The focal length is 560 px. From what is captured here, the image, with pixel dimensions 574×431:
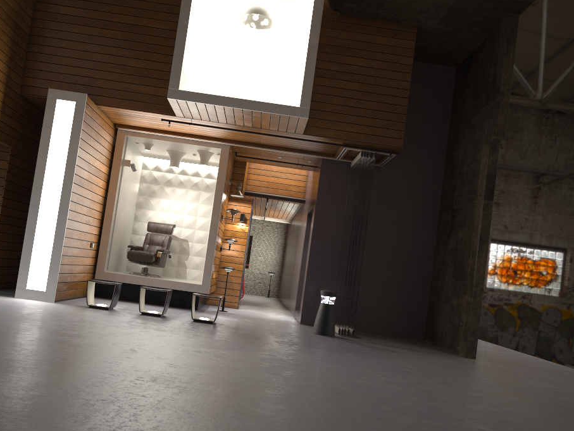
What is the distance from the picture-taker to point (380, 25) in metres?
9.12

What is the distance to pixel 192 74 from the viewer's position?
8897 millimetres

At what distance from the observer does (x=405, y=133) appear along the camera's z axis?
1043 cm

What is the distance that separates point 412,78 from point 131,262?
21.7 ft

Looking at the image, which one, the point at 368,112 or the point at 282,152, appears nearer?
the point at 368,112

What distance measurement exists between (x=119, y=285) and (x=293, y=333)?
2.65 meters

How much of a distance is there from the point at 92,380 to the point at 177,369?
841 millimetres

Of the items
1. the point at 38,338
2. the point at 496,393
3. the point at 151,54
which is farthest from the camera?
the point at 151,54

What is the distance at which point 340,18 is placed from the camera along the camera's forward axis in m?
9.10

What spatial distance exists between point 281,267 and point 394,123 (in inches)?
438

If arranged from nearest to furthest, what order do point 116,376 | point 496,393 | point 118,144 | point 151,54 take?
1. point 116,376
2. point 496,393
3. point 151,54
4. point 118,144

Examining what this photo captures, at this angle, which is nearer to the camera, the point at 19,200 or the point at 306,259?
the point at 19,200

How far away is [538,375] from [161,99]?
6686 millimetres

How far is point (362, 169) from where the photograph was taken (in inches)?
360

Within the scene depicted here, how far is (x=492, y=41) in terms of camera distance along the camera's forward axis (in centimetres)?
894

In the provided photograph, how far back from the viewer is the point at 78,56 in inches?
347

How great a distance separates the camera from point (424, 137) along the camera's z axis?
10446 mm

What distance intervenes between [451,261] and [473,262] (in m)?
0.93

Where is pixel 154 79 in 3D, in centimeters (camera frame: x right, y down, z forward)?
(-207, -213, 883)

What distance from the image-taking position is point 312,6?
27.1ft

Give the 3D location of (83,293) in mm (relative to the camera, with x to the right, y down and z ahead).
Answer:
(-3416, 1315, 9281)

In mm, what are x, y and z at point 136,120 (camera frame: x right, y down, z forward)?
(-2525, -1589, 9414)

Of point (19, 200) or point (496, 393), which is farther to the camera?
point (19, 200)
